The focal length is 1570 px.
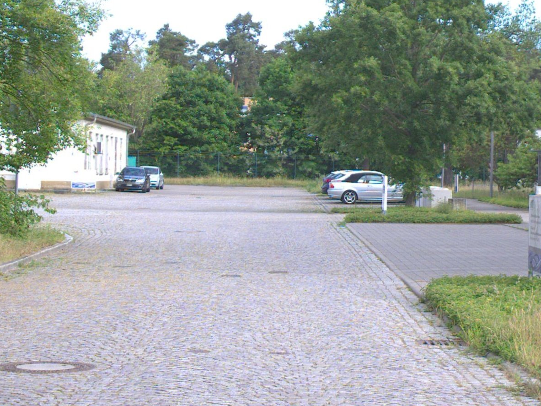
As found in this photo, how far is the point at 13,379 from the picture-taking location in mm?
11893

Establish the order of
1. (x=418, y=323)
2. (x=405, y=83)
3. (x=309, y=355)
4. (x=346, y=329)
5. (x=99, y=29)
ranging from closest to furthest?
(x=309, y=355)
(x=346, y=329)
(x=418, y=323)
(x=99, y=29)
(x=405, y=83)

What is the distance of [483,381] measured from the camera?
40.3 ft

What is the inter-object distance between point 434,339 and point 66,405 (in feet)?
20.3

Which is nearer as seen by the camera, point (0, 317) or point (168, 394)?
point (168, 394)

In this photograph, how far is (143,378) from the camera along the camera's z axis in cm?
1203

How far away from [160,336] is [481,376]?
148 inches

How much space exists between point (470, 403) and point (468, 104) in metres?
44.0

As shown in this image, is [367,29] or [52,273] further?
[367,29]

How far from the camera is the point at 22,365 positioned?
12.7m

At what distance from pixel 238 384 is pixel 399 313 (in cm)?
703

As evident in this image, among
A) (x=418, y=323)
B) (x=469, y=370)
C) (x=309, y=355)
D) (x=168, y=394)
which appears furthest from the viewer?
(x=418, y=323)

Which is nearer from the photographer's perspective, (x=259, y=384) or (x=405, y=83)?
(x=259, y=384)

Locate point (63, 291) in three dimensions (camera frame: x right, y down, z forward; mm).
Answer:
(-2669, 1131, 20313)

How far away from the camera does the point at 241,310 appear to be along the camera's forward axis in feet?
59.2

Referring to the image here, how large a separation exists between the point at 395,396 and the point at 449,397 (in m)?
0.39

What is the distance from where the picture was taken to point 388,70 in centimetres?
5383

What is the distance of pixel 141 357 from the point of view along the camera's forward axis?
13.3m

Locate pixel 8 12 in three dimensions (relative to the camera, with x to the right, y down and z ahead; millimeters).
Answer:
(-4619, -3332, 27701)

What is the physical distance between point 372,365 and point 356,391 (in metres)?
1.66

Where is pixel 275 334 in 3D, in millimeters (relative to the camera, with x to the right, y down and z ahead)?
(48, 1295, 15503)

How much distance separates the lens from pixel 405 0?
5551cm

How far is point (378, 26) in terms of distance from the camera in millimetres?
53913
